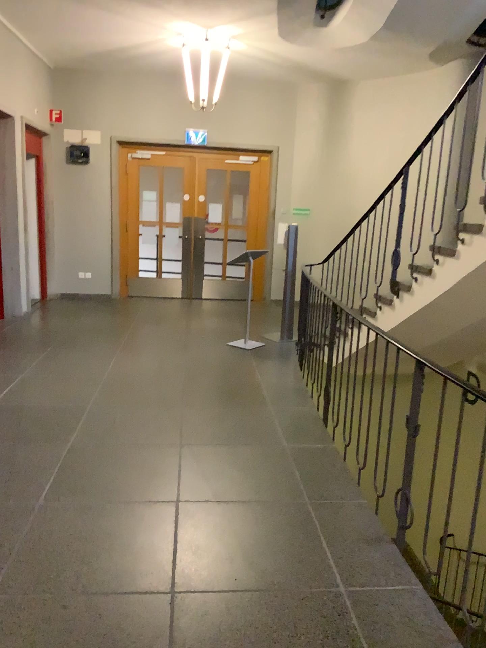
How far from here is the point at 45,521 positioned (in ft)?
8.20

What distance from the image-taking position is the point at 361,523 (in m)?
2.62

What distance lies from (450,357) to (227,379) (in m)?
1.88

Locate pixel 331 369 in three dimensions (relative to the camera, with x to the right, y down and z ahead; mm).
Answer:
(648, 381, 3887)

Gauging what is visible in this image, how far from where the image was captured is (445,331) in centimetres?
432

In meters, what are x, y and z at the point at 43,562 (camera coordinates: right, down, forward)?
(-0.82, 1.01, 2.22)

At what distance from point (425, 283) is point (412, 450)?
192 cm

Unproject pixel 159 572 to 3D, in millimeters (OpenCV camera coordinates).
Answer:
(-339, 1047, 2205)

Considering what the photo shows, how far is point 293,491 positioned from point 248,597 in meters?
0.86

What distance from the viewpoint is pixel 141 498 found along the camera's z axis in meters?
2.74

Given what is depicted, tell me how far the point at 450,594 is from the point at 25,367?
3.77m

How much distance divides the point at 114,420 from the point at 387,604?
219 centimetres

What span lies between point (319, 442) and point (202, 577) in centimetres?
153

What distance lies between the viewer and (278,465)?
10.5ft

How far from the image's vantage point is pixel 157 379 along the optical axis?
4520 millimetres

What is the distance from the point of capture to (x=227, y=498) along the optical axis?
279cm

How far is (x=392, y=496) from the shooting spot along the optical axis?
257 cm

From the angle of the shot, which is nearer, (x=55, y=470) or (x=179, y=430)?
(x=55, y=470)

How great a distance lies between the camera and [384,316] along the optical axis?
4559mm
